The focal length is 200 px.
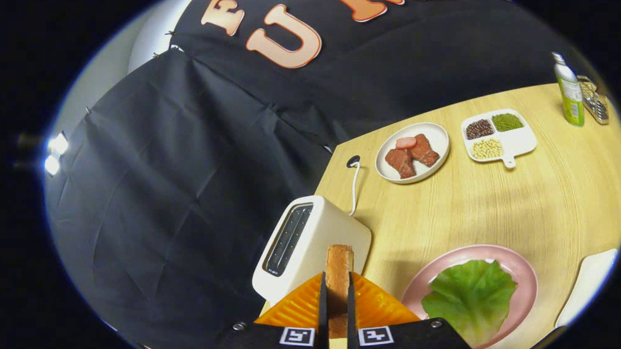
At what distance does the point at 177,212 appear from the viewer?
2.507 feet

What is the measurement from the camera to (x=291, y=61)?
740 mm

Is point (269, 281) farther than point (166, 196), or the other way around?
point (166, 196)

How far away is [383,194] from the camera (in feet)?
1.509

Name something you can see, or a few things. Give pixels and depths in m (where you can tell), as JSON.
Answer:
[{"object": "pink plate", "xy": [523, 270]}, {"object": "green bottle", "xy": [569, 92]}, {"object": "wooden table", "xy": [523, 209]}, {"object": "metal grater", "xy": [594, 102]}, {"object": "white toaster", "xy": [314, 240], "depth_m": 0.285}, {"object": "white tray", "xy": [591, 283]}]

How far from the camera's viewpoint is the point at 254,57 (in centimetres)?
78.6

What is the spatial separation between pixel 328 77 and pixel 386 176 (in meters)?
0.549

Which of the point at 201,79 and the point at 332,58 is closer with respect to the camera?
the point at 332,58

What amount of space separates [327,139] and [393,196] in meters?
0.731

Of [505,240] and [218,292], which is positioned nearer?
[505,240]

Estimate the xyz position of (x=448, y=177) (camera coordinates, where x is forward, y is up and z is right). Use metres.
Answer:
(0.340, 0.000, 0.275)

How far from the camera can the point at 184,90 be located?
88.6cm

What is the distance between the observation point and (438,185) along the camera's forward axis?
347 mm

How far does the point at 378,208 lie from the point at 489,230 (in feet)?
0.855

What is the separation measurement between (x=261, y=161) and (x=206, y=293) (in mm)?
801

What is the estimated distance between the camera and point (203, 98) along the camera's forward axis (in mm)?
932

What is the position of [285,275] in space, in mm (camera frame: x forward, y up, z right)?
(253, -163, -40)

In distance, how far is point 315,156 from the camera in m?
1.129
